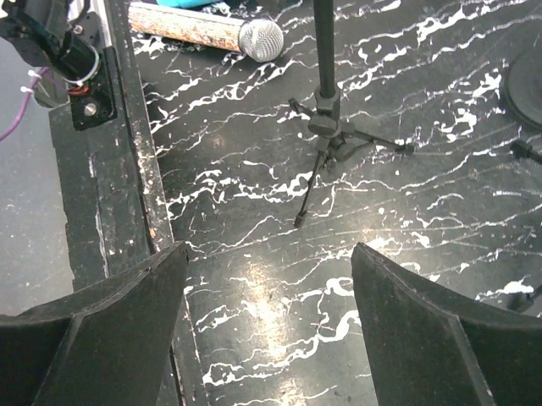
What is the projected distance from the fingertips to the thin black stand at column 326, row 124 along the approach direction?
13.0 cm.
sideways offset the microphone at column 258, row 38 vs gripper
1.5 cm left.
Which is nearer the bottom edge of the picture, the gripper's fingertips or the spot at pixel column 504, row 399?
The spot at pixel column 504, row 399.
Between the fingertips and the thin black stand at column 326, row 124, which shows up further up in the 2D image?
The thin black stand at column 326, row 124.
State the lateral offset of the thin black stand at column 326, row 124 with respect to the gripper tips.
4.3 cm right.
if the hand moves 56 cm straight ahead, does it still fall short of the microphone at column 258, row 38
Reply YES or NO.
NO.
